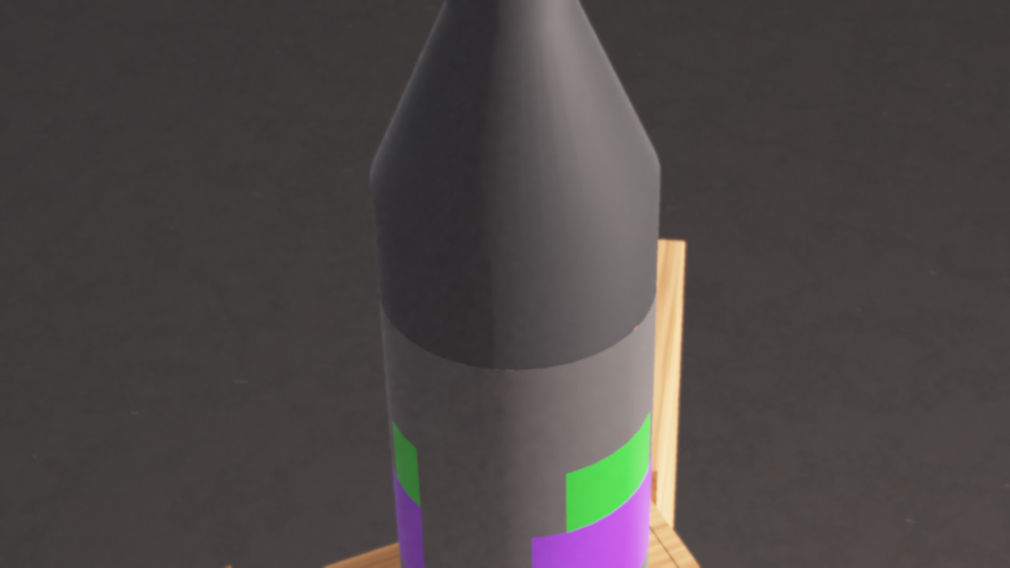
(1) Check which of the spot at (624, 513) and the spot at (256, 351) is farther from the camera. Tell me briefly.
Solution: The spot at (256, 351).
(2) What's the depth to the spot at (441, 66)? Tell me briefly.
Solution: About 47.9 cm from the camera.
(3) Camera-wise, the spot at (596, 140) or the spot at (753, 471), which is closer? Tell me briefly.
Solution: The spot at (596, 140) is in front.
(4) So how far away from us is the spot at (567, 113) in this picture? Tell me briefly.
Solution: Maybe 47.6 cm.
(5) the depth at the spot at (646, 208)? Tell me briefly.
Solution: That's 49.7 cm.
